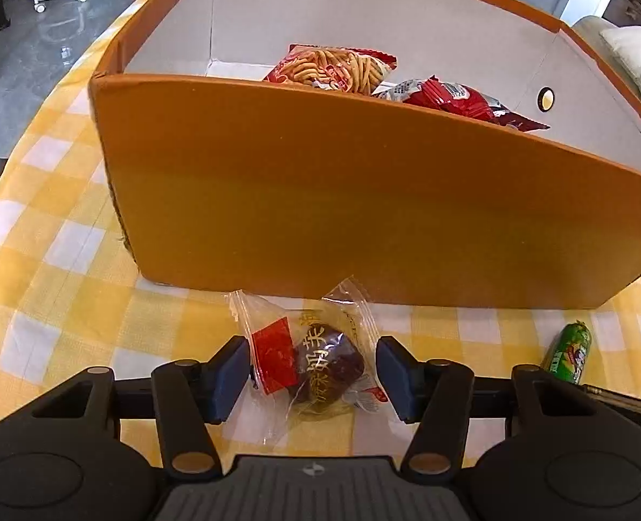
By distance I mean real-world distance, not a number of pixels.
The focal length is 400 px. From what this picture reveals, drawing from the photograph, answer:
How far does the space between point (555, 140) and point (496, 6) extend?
0.391 ft

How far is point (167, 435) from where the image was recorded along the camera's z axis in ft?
0.224

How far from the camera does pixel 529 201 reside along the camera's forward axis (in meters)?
0.136

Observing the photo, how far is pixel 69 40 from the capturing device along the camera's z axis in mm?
976

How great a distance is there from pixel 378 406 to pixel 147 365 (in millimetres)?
103

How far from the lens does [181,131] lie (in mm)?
108

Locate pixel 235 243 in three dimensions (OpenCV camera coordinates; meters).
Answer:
(-0.033, -0.007, 0.154)

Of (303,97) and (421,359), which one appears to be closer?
(303,97)

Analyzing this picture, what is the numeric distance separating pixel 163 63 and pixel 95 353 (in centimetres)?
13.4

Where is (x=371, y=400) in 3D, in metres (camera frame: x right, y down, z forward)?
(0.022, 0.061, 0.166)

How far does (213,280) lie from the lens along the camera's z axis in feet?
0.584

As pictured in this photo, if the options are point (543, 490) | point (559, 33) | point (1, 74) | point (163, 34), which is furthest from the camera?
point (1, 74)

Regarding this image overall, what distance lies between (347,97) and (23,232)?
186 millimetres

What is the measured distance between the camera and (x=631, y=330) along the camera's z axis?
222mm

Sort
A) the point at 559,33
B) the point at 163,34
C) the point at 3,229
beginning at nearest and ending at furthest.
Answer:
the point at 163,34, the point at 3,229, the point at 559,33

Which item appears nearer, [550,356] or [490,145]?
[490,145]

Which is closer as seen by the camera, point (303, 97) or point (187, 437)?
point (187, 437)

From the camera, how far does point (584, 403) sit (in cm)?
7.3

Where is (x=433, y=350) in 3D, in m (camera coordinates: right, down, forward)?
(0.056, 0.045, 0.192)

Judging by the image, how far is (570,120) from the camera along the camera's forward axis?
0.262 metres

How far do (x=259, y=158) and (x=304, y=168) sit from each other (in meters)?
0.014

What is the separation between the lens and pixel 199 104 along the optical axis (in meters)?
0.100

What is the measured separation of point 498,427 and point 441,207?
0.116m
